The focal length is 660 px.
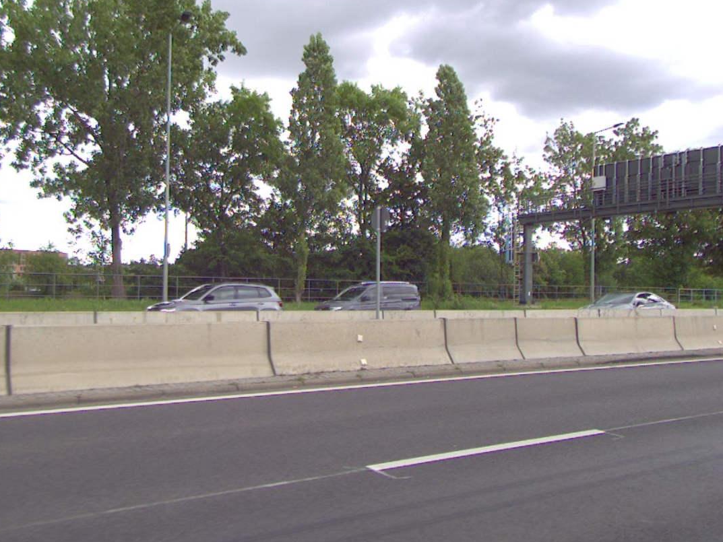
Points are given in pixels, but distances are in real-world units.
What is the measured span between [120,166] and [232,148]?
26.3 feet

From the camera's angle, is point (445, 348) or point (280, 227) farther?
point (280, 227)

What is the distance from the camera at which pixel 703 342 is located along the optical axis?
16619 millimetres

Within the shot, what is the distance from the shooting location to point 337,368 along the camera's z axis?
9694 mm

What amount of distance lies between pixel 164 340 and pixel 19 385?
1868mm

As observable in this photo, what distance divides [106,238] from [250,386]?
30.7 metres

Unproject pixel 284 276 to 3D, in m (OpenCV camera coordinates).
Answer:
(-5.50, 0.36, 46.06)

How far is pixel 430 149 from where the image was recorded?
128 feet

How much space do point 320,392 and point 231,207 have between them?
30.5 metres

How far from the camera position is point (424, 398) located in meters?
8.09

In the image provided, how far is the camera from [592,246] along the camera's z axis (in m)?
56.7

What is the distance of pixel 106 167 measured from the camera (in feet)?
104

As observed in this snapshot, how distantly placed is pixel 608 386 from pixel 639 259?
5978 centimetres

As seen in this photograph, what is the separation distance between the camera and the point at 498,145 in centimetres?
4598

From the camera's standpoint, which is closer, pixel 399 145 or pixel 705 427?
pixel 705 427

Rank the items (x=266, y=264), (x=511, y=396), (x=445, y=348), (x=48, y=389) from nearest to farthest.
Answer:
(x=48, y=389), (x=511, y=396), (x=445, y=348), (x=266, y=264)

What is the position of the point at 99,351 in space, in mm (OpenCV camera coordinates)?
(-3205, 956, 7756)

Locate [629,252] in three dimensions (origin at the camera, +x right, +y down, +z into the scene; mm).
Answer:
(25376, -1739, 68321)

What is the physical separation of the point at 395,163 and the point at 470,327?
110 ft

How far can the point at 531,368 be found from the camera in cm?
1130

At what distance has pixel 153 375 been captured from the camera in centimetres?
807

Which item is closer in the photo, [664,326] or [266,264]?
[664,326]

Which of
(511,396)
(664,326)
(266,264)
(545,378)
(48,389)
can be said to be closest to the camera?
(48,389)
